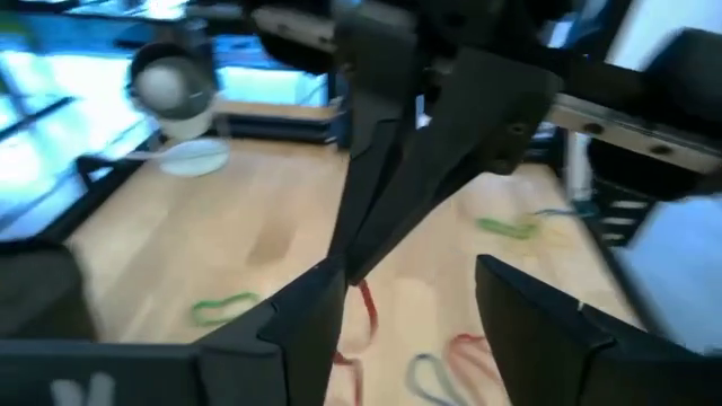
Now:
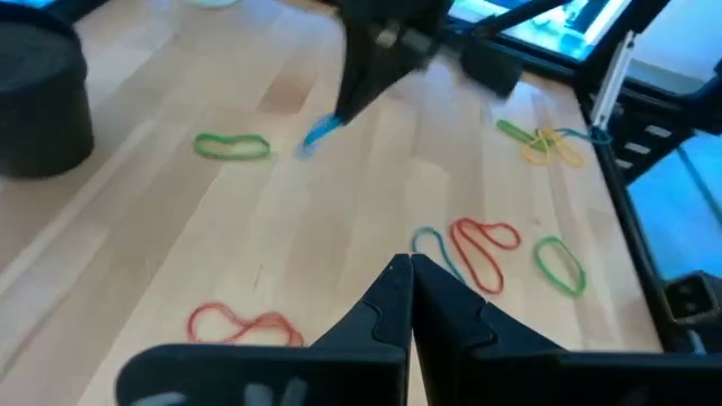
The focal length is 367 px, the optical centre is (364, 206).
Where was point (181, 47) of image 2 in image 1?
[176, 220]
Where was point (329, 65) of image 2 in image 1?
[310, 204]
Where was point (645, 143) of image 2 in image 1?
[636, 198]
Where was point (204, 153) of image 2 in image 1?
[199, 323]
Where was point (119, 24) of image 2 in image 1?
[123, 212]
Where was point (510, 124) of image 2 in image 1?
[489, 220]
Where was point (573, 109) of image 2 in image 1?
[549, 188]
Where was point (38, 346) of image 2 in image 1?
out of view
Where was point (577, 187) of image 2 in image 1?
[569, 270]
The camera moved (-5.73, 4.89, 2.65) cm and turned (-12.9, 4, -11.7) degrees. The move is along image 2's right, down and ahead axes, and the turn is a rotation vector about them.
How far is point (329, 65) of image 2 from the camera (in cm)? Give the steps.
Same point in image 1: (310, 204)
Lens distortion: small
With the camera's turn undone = (310, 204) rotated by (12.9, -4, 11.7) degrees = (292, 106)
Parallax in y = 106 - 65 = 41 px
Pixels from centre = 106 - 206 = -100 px
Depth = (focal length · move down - pixels from centre · move ahead) / parallax = (367 · 4.89 - (-100) · 2.65) / 41 = (1794.63 - (-265)) / 41 = 2059.63 / 41 = 50.2 cm
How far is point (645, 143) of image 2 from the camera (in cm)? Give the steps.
Same point in image 1: (636, 198)
Lens distortion: small
With the camera's turn undone = (636, 198) rotated by (12.9, -4, 11.7) degrees = (606, 168)
Parallax in x = 606 - 645 = -39 px
Pixels from centre = 606 - 364 = 242 px
Depth = (focal length · move right - pixels from centre · move ahead) / parallax = (367 · (-5.73) - 242 · 2.65) / (-39) = (-2102.91 - 641.3) / (-39) = -2744.21 / (-39) = 70.4 cm
